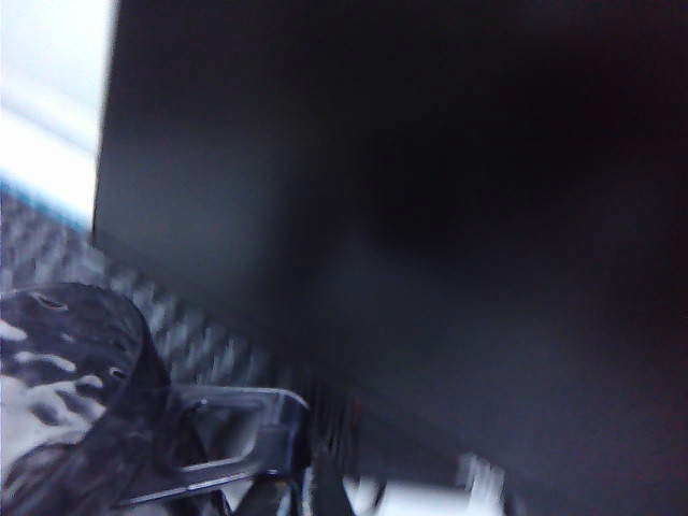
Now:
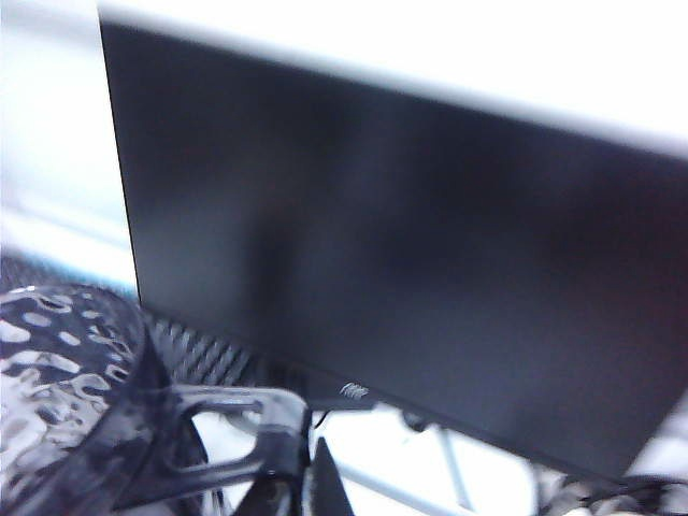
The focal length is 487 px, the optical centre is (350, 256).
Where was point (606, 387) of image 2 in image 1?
out of view
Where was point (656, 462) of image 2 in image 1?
out of view
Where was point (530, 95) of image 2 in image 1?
out of view
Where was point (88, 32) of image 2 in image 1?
out of view
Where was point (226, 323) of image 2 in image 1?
[253, 292]
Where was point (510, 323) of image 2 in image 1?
out of view
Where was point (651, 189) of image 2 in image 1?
out of view
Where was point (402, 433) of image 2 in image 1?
out of view
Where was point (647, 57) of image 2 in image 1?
out of view
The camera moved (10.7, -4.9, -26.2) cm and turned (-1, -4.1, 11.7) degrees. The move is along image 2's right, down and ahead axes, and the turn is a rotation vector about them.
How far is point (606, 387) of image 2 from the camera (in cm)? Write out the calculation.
Same point in image 1: out of view, so can't triangulate
Estimated depth ≈ 40.4 cm
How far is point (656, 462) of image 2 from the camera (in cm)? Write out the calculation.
Same point in image 1: out of view, so can't triangulate
Estimated depth ≈ 57.5 cm
